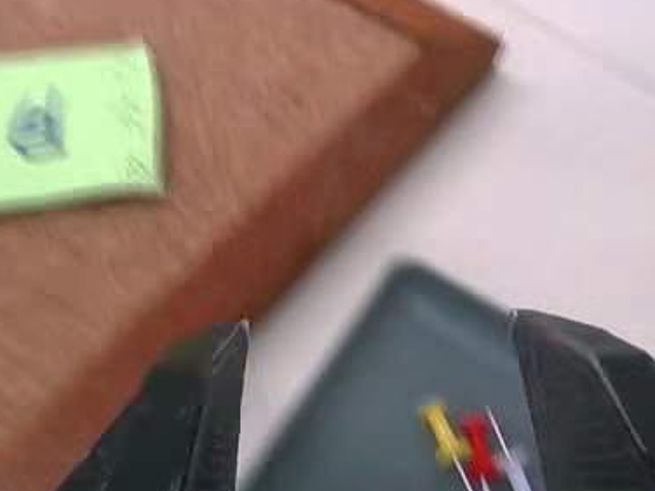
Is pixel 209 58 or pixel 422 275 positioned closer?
pixel 422 275

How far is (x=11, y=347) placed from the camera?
142mm

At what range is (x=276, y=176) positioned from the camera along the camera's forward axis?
17.5 centimetres

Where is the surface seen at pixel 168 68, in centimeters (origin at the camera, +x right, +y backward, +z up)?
(-4.4, -19.2, 4.9)

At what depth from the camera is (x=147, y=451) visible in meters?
0.066

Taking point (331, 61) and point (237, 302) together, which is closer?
point (237, 302)

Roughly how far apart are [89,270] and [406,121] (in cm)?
9.2

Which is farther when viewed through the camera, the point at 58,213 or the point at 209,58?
the point at 209,58

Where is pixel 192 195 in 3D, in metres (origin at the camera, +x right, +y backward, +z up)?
(-0.033, -0.169, 0.012)

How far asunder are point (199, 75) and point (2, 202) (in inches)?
2.51

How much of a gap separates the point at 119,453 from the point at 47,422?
76 mm

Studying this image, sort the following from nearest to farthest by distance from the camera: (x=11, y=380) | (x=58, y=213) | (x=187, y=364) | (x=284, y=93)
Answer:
1. (x=187, y=364)
2. (x=11, y=380)
3. (x=58, y=213)
4. (x=284, y=93)

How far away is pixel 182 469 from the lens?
0.064 m

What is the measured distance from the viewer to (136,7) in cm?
20.5

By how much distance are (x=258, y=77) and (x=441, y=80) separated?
0.171 feet

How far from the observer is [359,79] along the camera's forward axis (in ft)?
0.652

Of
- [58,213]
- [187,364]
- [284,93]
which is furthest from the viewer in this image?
[284,93]

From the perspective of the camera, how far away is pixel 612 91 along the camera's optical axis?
0.227m

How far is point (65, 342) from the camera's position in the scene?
144mm

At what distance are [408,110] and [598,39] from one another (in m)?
0.094

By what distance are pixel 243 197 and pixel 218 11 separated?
0.232 feet

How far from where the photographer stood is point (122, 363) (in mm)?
141

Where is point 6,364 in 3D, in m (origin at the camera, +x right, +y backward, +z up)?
(-0.066, -0.140, -0.025)
